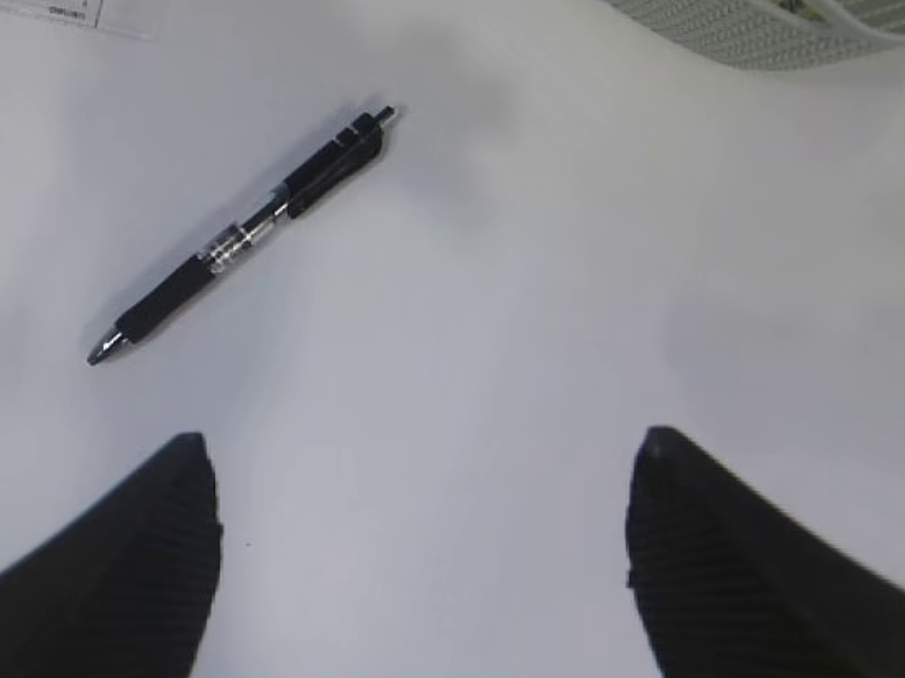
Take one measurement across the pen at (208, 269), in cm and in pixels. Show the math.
True size ~ 15.0 cm
Edge pixels: (93, 365), (396, 113)
Size in the image = sqrt((396 - 93)**2 + (365 - 113)**2) = 394 px
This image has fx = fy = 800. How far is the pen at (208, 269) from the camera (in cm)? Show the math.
Distance = focal length * true size / size in the image = 800 * 15.0 / 394 = 30.5 cm
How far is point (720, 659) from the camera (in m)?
0.090
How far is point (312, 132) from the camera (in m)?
0.318
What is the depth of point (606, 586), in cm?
33.4
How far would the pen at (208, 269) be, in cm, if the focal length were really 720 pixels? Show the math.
Distance = focal length * true size / size in the image = 720 * 15.0 / 394 = 27.4 cm
